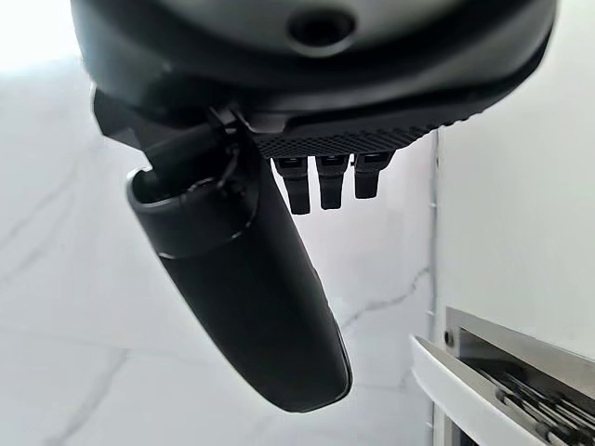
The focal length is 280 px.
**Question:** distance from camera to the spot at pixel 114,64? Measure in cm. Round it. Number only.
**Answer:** 5

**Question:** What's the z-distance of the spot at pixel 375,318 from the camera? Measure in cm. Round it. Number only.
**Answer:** 54

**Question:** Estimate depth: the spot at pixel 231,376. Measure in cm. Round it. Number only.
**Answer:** 55

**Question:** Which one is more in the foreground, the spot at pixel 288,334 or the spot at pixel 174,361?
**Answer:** spot at pixel 288,334

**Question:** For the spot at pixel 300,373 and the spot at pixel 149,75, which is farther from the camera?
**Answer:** spot at pixel 300,373

